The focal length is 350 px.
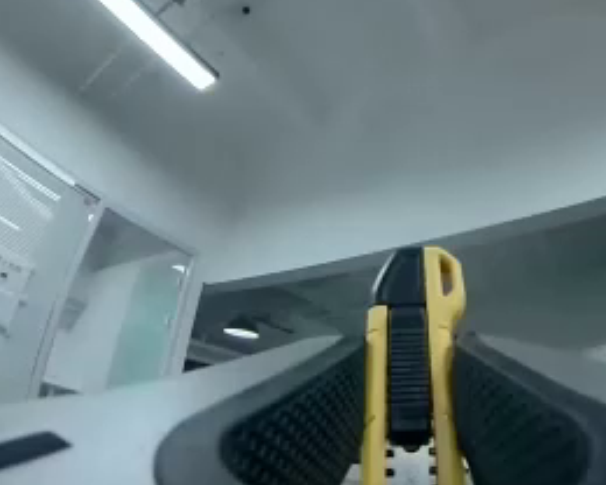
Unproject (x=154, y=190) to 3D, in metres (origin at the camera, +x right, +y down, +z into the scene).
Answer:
(-1.364, -0.438, 3.260)

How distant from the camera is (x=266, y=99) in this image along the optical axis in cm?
325.3

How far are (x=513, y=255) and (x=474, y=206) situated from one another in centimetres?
397.2

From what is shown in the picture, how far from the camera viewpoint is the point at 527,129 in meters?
1.802

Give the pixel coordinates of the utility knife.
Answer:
(406, 481)

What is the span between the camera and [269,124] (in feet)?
11.651

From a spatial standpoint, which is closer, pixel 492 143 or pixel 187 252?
pixel 492 143

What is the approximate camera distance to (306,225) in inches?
111.60

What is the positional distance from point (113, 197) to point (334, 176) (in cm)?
189.1

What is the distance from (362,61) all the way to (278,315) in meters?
4.689

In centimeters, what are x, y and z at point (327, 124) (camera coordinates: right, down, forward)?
(20.2, -109.9, 321.2)

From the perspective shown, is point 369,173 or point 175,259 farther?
point 175,259

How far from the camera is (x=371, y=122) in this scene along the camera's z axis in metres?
2.814

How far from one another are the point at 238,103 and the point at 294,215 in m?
1.313

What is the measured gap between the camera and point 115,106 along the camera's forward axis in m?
3.109

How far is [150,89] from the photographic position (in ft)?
10.751

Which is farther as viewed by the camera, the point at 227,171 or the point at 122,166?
the point at 227,171

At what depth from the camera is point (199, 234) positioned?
3443 mm
